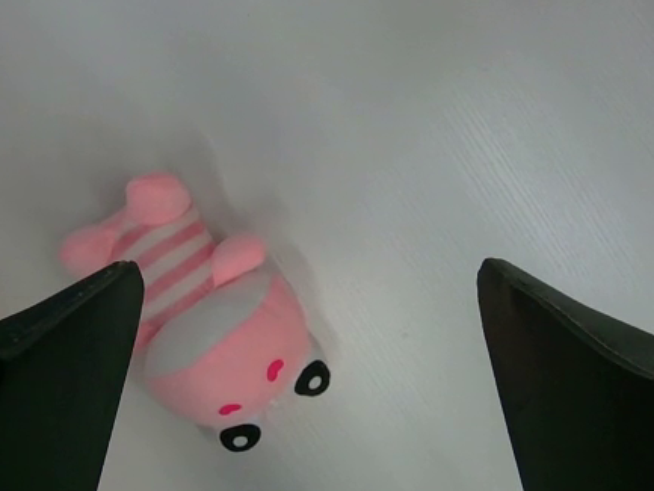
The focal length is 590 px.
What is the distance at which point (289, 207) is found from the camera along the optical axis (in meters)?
0.458

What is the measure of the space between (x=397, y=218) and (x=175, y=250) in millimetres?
174

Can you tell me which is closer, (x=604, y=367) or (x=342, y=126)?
(x=604, y=367)

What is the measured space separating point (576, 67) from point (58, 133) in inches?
16.15

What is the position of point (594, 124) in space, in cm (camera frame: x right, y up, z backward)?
(21.3, 9.7, -47.0)

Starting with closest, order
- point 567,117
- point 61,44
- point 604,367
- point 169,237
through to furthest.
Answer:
point 604,367 → point 169,237 → point 61,44 → point 567,117

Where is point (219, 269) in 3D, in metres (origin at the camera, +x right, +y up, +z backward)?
(-0.073, -0.016, -0.403)

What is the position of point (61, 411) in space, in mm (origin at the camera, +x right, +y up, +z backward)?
(-47, -29, -104)

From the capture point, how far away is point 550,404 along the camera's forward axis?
0.108 meters

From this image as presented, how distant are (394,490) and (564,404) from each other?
16.29 inches

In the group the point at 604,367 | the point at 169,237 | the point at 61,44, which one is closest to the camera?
the point at 604,367

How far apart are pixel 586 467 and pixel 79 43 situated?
45.4cm

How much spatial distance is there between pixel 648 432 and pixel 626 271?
45.0 centimetres

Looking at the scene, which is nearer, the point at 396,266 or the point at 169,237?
the point at 169,237

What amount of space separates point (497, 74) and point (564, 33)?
2.49 inches

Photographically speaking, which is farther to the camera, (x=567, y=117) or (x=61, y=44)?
(x=567, y=117)

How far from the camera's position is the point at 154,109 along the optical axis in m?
0.445

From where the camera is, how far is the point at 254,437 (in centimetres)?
43.1

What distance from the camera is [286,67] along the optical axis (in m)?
0.449

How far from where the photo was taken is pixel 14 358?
0.087m

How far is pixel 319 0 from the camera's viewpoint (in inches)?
17.59

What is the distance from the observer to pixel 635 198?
477 millimetres

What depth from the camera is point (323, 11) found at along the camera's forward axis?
0.448 metres
